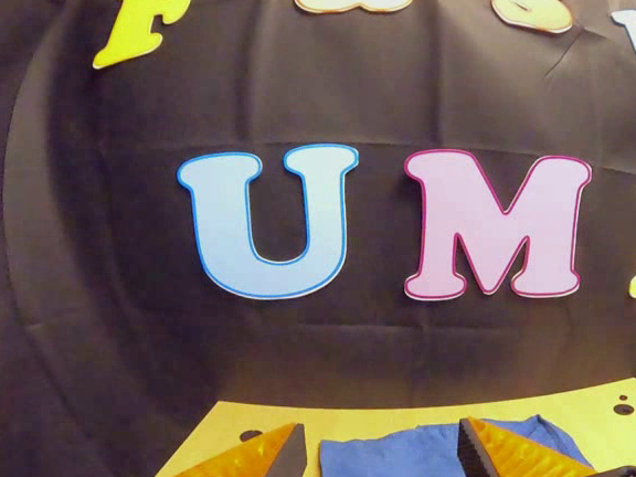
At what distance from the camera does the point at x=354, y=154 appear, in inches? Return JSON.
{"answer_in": 15.0}
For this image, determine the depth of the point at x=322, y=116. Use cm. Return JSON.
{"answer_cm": 37.7}
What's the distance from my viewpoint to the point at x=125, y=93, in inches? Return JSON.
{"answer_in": 15.2}
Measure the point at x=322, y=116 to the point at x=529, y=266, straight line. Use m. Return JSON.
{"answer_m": 0.314}
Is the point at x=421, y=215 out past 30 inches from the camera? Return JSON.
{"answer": false}
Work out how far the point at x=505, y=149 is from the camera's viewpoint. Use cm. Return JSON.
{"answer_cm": 34.4}
